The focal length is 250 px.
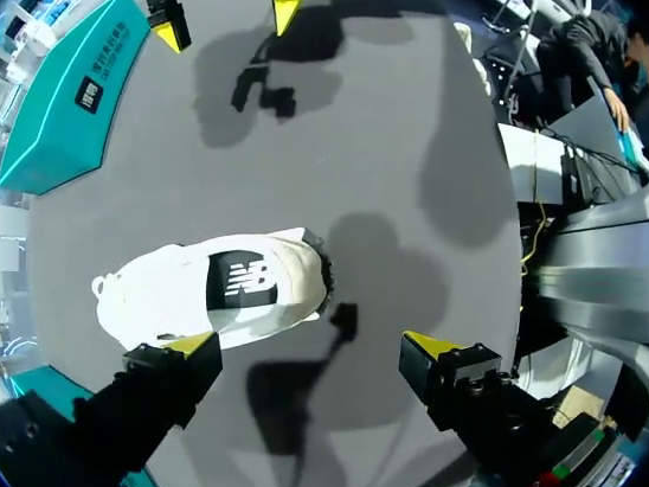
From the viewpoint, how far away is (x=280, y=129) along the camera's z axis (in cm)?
26.8

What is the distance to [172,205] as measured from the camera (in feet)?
0.87

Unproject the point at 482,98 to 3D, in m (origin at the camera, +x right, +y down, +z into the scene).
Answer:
(0.231, -0.211, 0.266)

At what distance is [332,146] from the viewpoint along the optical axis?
26.6 centimetres

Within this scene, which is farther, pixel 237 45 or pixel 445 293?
pixel 237 45

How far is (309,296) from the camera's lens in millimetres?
159

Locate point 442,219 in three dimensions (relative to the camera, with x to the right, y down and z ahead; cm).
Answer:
(13.2, -2.7, 25.9)

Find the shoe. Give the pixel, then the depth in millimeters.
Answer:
(213, 288), 222 millimeters

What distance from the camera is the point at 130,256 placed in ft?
0.86

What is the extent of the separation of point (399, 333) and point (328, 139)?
0.753 feet

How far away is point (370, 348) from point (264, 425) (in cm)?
16.8

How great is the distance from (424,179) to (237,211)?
21.2 centimetres

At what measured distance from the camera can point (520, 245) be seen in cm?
25.5

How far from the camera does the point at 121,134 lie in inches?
10.73

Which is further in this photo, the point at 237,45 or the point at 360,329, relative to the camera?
the point at 237,45

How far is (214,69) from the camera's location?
0.906 ft

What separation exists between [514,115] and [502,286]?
1.43 meters
